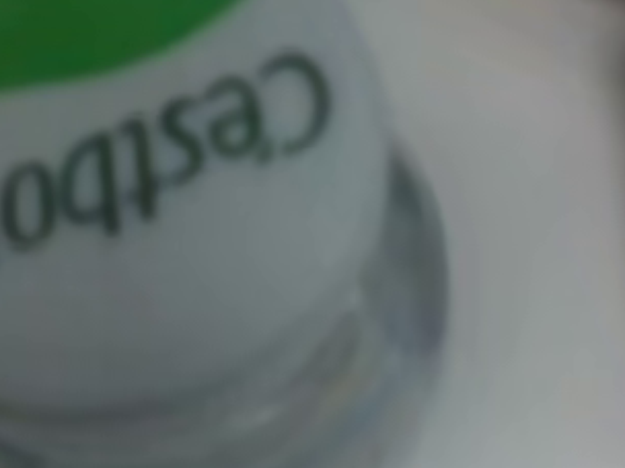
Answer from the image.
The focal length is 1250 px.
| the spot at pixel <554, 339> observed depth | 21.1 cm. |
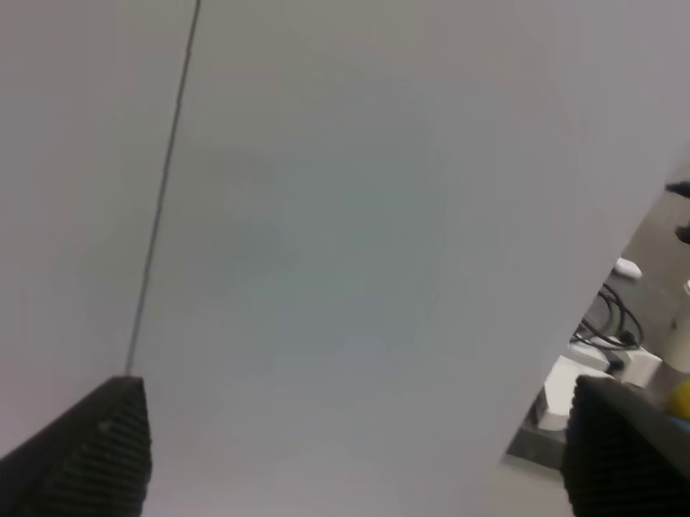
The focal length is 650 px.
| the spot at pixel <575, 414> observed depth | 11.7 cm. |
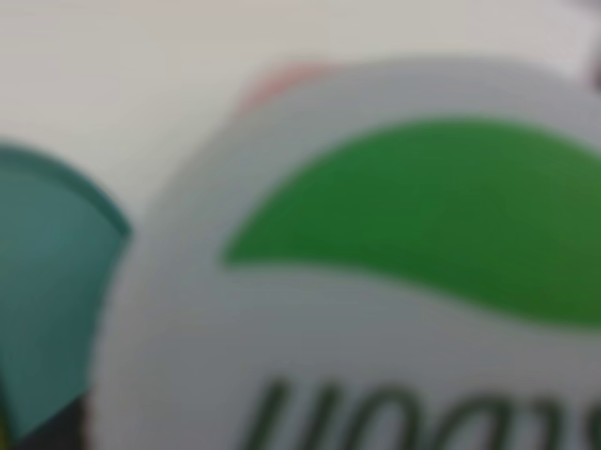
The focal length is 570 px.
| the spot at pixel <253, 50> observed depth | 33.4 cm. |
